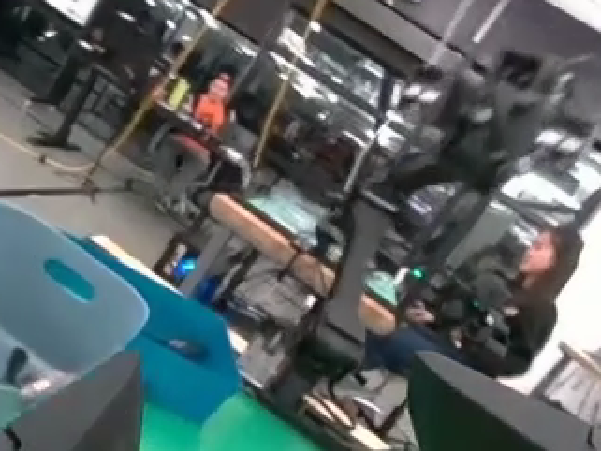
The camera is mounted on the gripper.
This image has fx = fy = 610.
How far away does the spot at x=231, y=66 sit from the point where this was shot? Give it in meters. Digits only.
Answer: 4.72
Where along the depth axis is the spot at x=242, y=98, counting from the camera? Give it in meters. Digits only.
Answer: 4.80
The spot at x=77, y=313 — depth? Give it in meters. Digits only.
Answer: 0.54
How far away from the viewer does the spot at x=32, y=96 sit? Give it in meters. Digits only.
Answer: 5.02
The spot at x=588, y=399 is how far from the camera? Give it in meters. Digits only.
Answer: 4.37
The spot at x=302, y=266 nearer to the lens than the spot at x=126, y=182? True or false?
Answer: True.
